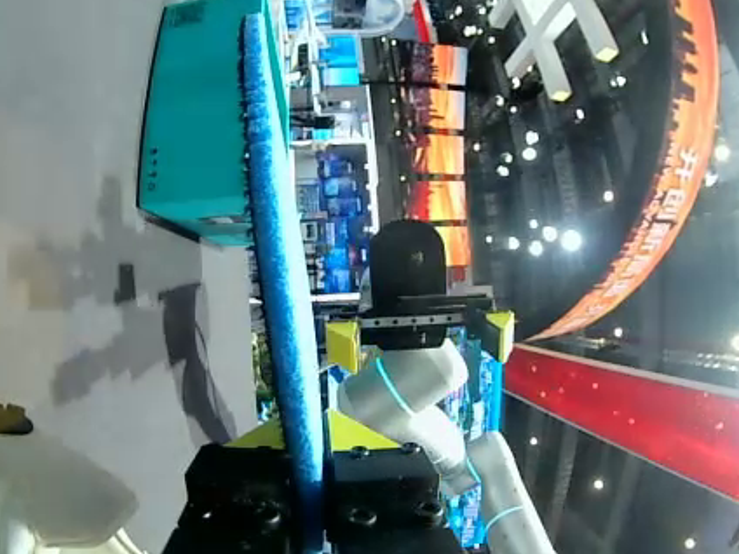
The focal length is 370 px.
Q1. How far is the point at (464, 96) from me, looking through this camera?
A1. 675 cm

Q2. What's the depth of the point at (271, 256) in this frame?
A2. 7 cm

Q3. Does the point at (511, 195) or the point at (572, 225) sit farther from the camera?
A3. The point at (511, 195)

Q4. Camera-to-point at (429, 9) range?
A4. 634 cm

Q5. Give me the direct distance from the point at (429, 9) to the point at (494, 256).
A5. 541 cm

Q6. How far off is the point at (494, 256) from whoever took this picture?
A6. 664 cm

